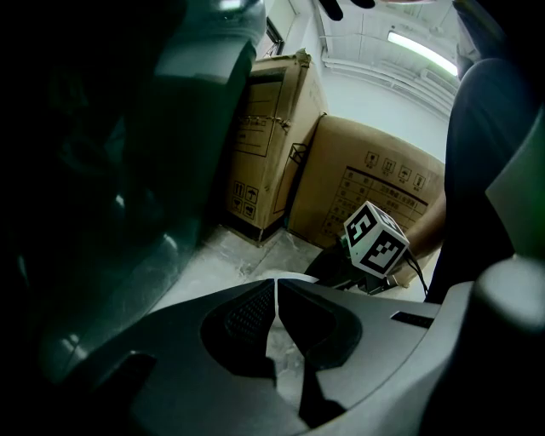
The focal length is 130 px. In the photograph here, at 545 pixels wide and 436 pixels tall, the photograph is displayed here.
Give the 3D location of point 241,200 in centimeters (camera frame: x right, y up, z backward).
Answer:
(-10.2, 5.0, -38.4)

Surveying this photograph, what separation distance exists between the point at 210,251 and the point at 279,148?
328 millimetres

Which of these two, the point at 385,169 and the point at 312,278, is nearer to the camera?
the point at 312,278

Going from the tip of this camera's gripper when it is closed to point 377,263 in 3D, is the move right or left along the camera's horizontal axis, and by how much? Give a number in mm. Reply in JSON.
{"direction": "right", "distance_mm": 127}

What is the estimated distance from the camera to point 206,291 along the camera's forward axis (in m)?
0.23

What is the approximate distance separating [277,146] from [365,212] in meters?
0.23

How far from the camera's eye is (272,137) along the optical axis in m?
0.28

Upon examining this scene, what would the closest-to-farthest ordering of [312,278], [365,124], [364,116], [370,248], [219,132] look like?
[370,248] → [219,132] → [312,278] → [365,124] → [364,116]

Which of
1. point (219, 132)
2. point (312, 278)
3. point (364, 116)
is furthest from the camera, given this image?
point (364, 116)

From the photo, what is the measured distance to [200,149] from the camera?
0.18 meters

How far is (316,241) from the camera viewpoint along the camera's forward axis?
474mm

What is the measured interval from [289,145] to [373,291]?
1.131ft

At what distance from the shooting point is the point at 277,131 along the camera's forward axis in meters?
0.27

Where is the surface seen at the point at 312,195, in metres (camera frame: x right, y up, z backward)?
(0.131, 0.074, -0.427)

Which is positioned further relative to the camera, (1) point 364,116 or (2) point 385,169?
(1) point 364,116

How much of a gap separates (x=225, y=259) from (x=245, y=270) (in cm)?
6.5

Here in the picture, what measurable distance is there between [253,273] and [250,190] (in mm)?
225

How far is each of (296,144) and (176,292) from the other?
448 mm

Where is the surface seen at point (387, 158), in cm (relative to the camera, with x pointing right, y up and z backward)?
(31.9, 16.4, -27.4)

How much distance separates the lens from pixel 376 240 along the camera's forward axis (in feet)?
0.43

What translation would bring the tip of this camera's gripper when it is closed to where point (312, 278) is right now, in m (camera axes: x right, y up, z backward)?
(0.067, -0.068, -0.124)

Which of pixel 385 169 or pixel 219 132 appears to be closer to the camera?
pixel 219 132

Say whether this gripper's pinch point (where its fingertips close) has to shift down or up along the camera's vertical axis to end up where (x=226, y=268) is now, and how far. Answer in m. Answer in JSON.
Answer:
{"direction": "down", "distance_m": 0.079}

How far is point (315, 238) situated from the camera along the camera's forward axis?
0.47 m

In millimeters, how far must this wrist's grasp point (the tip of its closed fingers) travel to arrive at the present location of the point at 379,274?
141

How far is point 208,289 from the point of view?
0.24 meters

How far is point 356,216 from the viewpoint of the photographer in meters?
0.18
